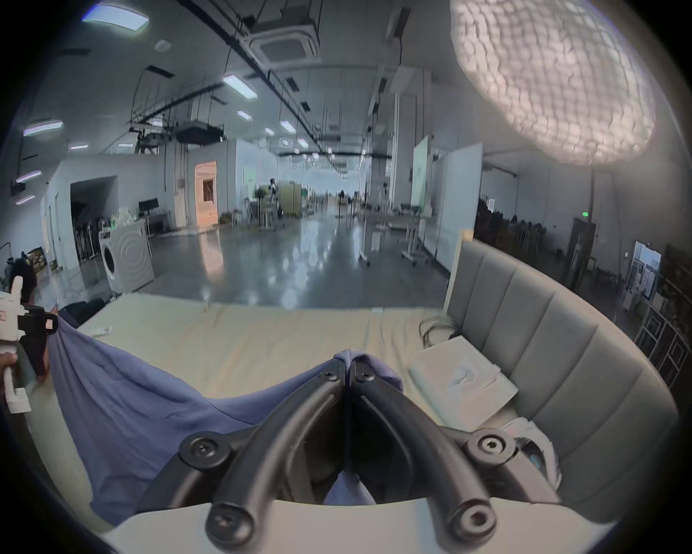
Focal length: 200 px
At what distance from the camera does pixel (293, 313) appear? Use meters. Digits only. 0.862
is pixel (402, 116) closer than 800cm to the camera Yes.
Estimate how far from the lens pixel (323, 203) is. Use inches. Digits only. 267.2
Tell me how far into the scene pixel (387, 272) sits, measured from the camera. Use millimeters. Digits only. 2759
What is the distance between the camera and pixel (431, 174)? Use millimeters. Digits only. 3403
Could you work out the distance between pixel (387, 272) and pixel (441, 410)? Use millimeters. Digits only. 2399
